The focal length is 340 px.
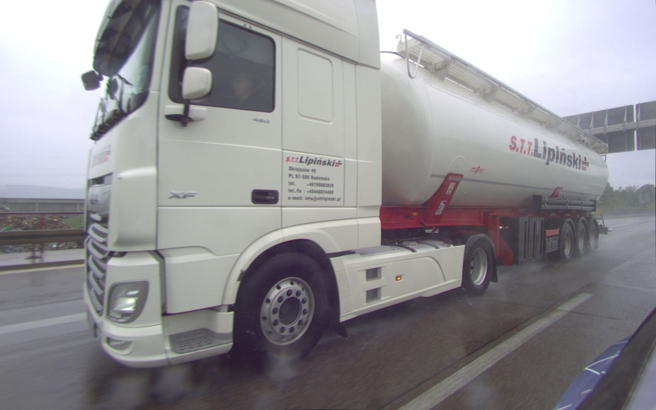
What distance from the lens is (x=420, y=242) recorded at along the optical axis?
517 centimetres

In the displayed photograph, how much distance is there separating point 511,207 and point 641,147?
30365 mm

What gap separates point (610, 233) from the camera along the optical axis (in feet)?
36.8

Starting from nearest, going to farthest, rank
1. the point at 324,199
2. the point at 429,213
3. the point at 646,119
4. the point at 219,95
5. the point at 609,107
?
1. the point at 219,95
2. the point at 324,199
3. the point at 429,213
4. the point at 646,119
5. the point at 609,107

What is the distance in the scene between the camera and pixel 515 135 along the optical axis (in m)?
6.31

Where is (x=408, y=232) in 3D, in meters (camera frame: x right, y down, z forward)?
(1.42, 0.51, 5.69)

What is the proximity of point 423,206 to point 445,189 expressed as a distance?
0.42m

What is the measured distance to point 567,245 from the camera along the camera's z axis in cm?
798

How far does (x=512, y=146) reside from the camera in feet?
20.3

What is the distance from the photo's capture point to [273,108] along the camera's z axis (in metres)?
2.93

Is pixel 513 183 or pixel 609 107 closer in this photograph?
pixel 513 183

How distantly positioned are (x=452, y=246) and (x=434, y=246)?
362mm

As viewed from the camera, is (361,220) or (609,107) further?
(609,107)

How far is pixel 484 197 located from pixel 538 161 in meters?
1.79

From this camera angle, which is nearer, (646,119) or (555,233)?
(555,233)

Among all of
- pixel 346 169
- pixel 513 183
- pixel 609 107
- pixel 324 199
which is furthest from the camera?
pixel 609 107

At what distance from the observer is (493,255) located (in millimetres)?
5896

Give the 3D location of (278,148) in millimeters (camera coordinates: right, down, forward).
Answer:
(-405, -449, 3036)

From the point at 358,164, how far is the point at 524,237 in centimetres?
471

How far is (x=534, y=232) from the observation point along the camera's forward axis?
720cm

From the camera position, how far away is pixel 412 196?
5196mm

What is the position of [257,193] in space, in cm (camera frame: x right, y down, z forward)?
(-56, -6, 286)

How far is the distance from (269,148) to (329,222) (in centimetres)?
93
